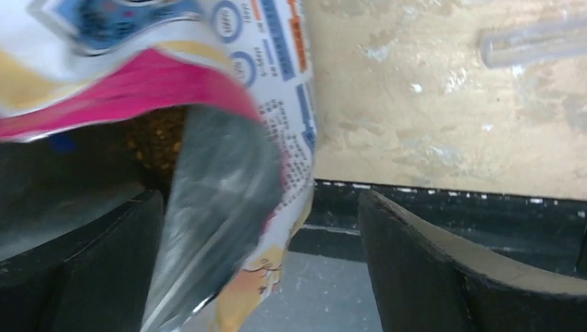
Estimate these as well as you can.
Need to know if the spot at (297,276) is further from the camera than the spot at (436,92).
Yep
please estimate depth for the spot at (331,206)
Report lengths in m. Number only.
0.458
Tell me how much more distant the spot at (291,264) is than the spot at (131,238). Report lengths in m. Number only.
0.415
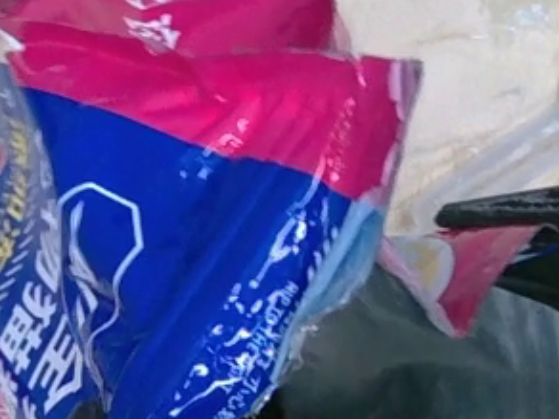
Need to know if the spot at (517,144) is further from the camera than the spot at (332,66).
Yep
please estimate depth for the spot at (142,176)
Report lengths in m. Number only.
0.123
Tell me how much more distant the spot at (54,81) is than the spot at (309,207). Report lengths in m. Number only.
0.022
